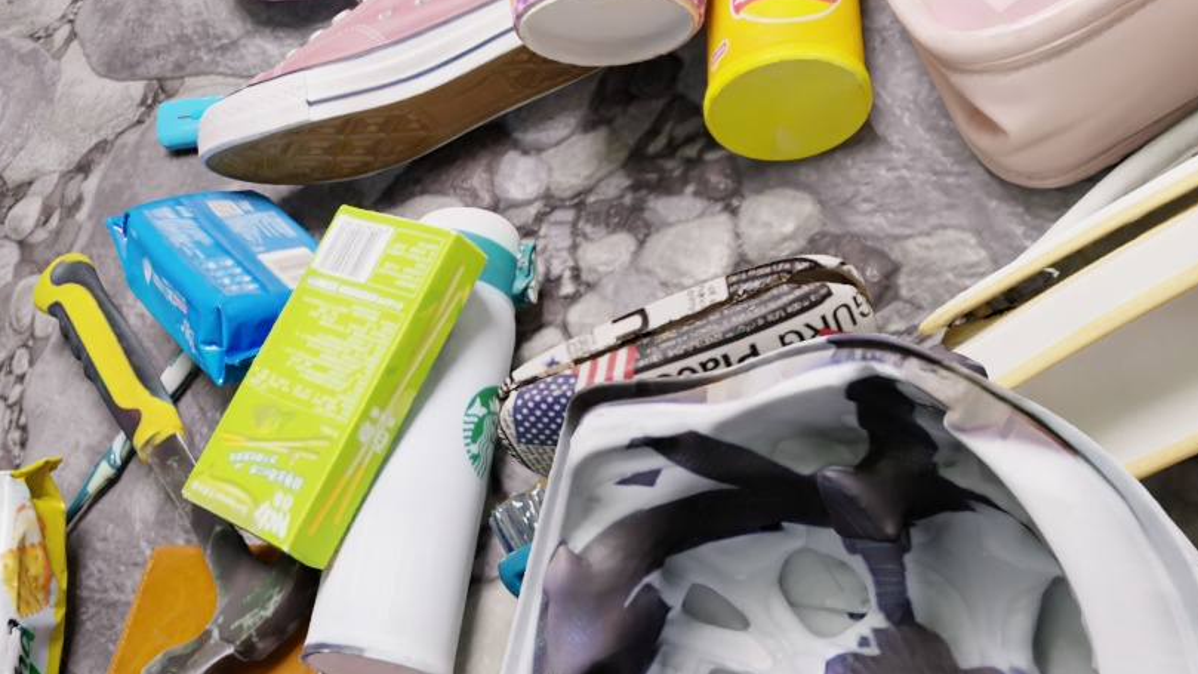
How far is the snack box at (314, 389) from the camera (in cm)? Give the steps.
Edge pixels: (429, 222), (252, 538)
Actual span ~ 16.2 cm
Span in the image = sqrt((429 - 252)**2 + (538 - 222)**2) = 362 px
Focal length ~ 1360 px
Depth = focal length * actual span / span in the image = 1360 * 16.2 / 362 = 60.9 cm
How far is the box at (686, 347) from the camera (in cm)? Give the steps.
Edge pixels: (498, 431), (857, 275)
Actual span ~ 16.5 cm
Span in the image = sqrt((857 - 498)**2 + (431 - 275)**2) = 391 px
Depth = focal length * actual span / span in the image = 1360 * 16.5 / 391 = 57.4 cm
